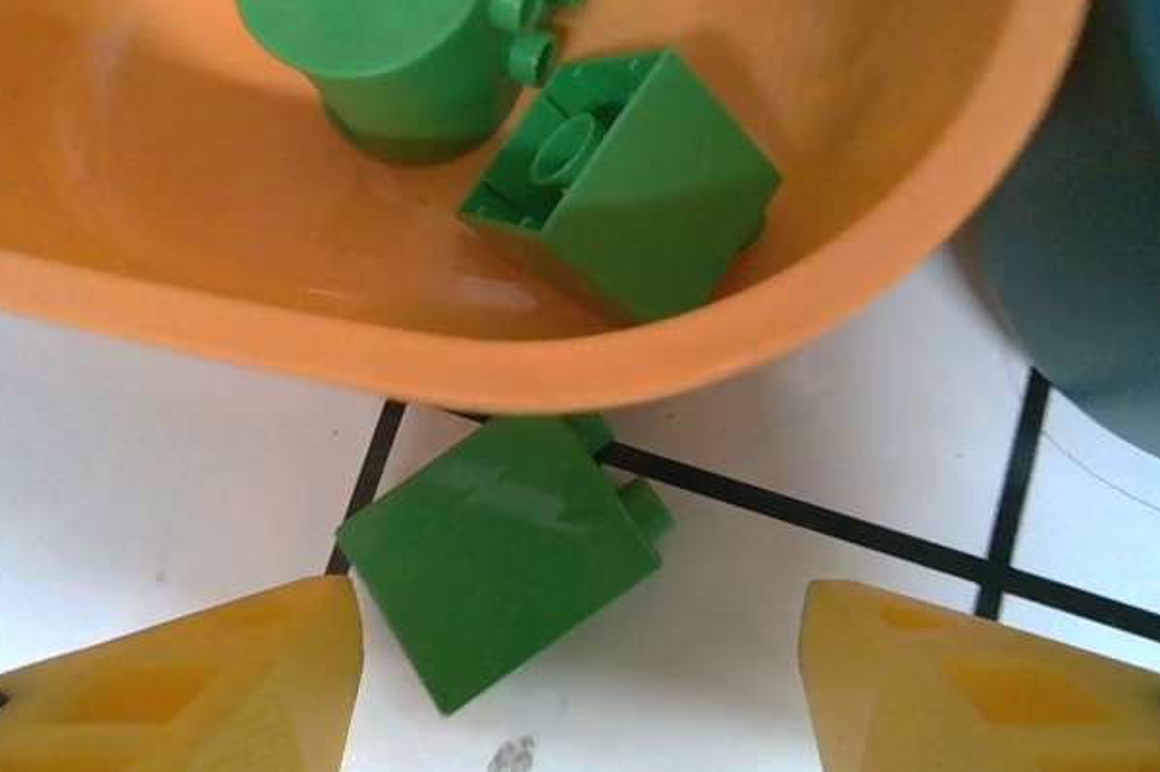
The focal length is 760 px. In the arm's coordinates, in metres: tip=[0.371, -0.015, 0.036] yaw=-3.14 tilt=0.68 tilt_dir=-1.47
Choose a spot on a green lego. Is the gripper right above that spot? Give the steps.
Green lego: pixel (505, 559)
Where the gripper would land: (587, 601)
Error right in the image ≈ -0.012 m
Error up in the image ≈ 0.005 m
Image right, in the arm's axes = (cos(yaw), sin(yaw)) = (cos(-3.14), sin(-3.14)) = (-1.000, -0.002)
Image up, in the arm's axes = (-sin(yaw), cos(yaw)) = (0.002, -1.000)
Move = error right × image right + error up × image up = -0.012 × (-1.000, -0.002) + 0.005 × (0.002, -1.000) = (0.012, -0.005) m
New position = tip + move = (0.371, -0.015) + (0.012, -0.005) = (0.383, -0.020) m
Distance to move = √(0.012² + (-0.005)²) = 0.013 m
Lined up (within 0.02 m)? 0.013 < 0.02, so yes
